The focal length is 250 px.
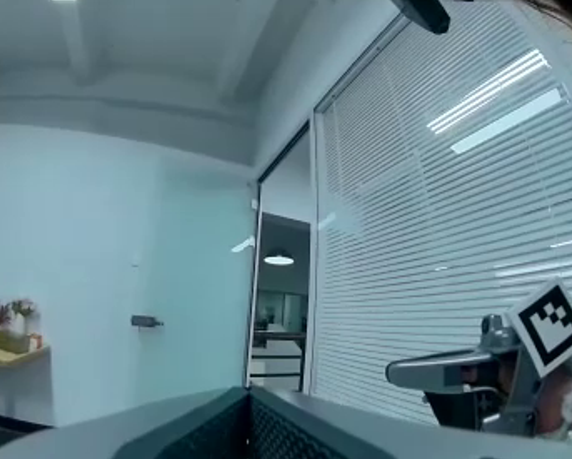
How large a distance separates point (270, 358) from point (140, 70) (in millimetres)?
3314

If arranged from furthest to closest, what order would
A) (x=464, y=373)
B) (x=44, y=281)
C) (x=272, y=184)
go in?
(x=272, y=184), (x=44, y=281), (x=464, y=373)

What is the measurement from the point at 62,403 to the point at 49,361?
344 millimetres

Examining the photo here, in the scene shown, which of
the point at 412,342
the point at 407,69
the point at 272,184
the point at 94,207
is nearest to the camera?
the point at 412,342

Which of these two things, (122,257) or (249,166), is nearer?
(122,257)

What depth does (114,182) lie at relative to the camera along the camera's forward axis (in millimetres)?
1849

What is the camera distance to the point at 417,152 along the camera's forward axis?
2.967 feet

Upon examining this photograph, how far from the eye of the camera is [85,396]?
124.7 cm

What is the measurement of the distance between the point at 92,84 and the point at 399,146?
2.94 meters

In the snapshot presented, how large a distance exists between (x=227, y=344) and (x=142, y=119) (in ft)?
7.49

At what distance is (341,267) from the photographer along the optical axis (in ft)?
3.67

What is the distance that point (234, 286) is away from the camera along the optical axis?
2.04 m

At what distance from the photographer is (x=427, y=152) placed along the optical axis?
33.94 inches

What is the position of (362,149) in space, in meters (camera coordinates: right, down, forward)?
(0.365, -0.382, 1.192)

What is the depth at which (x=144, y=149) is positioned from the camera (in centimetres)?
206.1

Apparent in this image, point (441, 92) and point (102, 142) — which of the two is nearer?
point (441, 92)

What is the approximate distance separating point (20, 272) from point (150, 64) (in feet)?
7.99

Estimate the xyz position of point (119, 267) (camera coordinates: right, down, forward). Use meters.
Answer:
(-1.284, 0.268, 1.669)

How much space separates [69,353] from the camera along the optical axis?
4.262ft

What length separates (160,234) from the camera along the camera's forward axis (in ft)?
6.22

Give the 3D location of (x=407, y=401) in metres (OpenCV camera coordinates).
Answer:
(0.407, 0.525, 0.661)

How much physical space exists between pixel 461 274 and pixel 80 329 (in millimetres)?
2234

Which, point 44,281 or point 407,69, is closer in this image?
point 407,69
